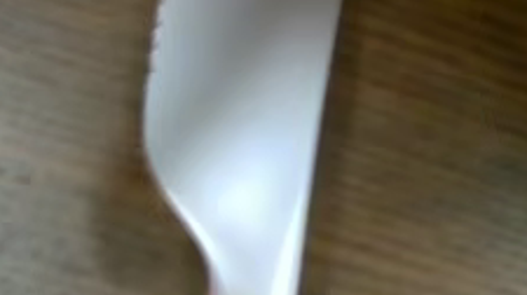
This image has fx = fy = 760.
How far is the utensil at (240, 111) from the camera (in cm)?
10.1
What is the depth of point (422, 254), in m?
0.11
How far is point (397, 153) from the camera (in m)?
0.10
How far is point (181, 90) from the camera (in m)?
0.10
